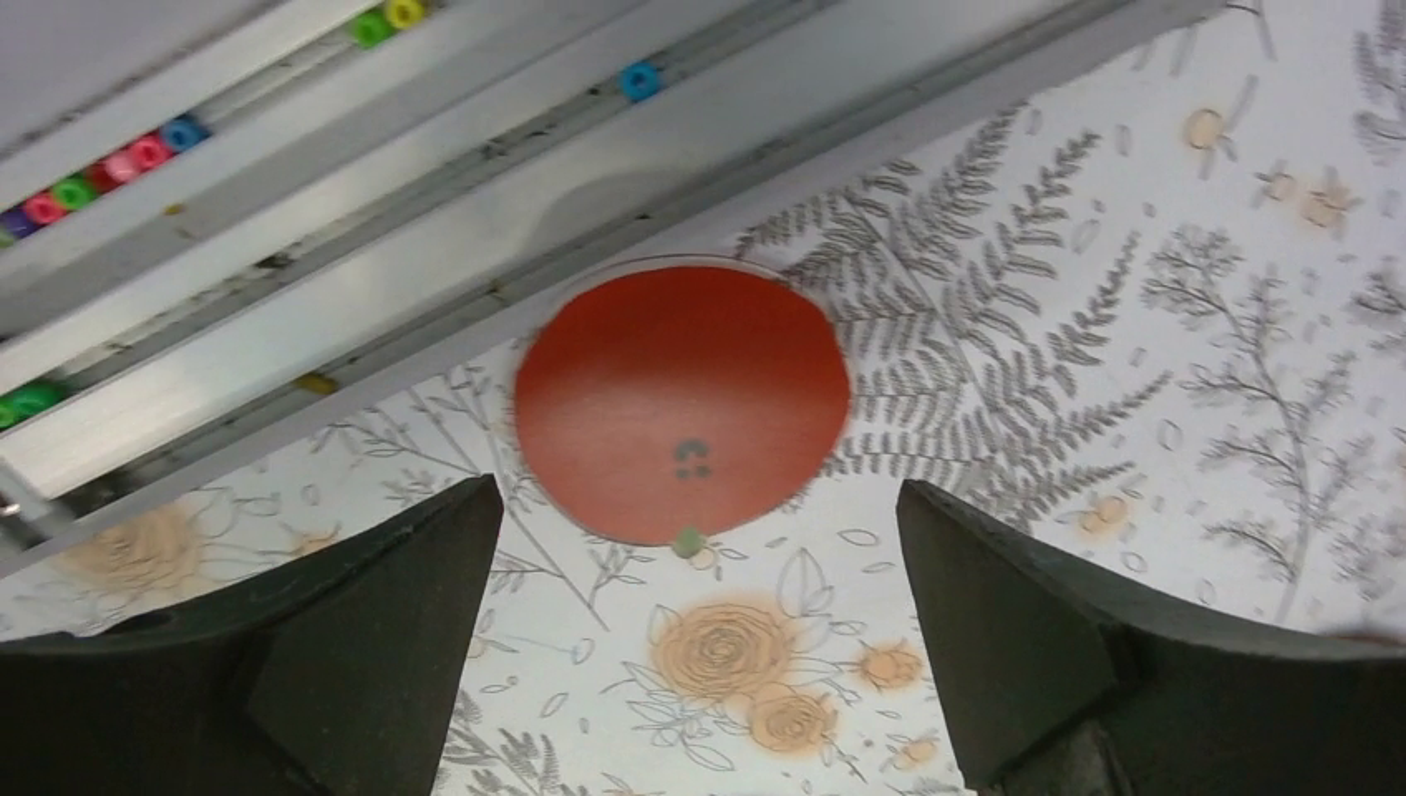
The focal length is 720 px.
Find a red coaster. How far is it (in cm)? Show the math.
Pixel: (680, 373)
Opposite edges: (520, 436), (844, 367)
Size in the image = sqrt((844 - 520)^2 + (436 - 367)^2) = 331 px
True size ≈ 8.4 cm
Distance = focal length * true size / size in the image = 720 * 8.4 / 331 = 18.3 cm
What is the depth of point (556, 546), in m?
0.20
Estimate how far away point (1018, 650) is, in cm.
9.3
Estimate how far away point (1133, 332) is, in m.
0.18
